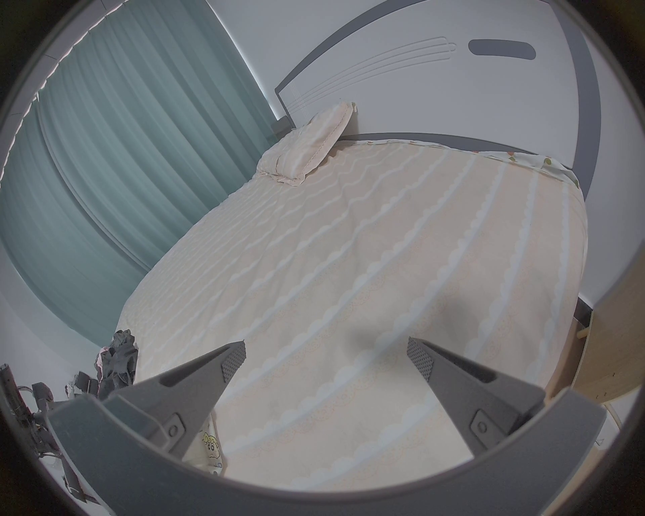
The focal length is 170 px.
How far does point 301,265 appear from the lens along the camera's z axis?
1.017 ft

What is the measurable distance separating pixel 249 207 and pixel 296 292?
1.788ft

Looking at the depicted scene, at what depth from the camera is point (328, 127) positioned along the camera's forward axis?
0.585 m

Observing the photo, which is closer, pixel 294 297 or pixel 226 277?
pixel 294 297

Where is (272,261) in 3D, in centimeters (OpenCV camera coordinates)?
(-10.3, 0.6, 35.6)

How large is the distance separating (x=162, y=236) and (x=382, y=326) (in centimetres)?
176.3

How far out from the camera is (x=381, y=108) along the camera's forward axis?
1.616 feet

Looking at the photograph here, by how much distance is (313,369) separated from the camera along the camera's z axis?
7.35 inches

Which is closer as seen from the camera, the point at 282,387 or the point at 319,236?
the point at 282,387

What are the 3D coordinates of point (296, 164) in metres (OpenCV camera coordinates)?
(-0.096, -0.352, 0.602)

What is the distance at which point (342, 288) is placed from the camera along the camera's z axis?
0.244 m

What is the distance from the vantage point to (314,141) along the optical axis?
595 mm

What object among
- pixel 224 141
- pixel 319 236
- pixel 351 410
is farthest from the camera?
pixel 224 141

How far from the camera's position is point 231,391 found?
20.2 centimetres

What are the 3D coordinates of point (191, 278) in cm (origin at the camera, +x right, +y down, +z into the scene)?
(-44.2, 6.9, 50.1)

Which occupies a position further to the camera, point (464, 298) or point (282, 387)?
point (282, 387)

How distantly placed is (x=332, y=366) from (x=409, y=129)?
27.43 inches

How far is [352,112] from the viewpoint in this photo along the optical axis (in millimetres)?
596

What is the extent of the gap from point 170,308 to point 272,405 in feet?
1.692

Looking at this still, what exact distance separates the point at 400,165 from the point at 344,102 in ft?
1.478

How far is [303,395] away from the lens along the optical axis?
0.170 meters

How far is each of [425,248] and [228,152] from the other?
158.4cm

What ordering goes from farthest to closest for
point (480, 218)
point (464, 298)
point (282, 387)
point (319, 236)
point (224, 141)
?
point (224, 141) > point (319, 236) > point (480, 218) > point (282, 387) > point (464, 298)
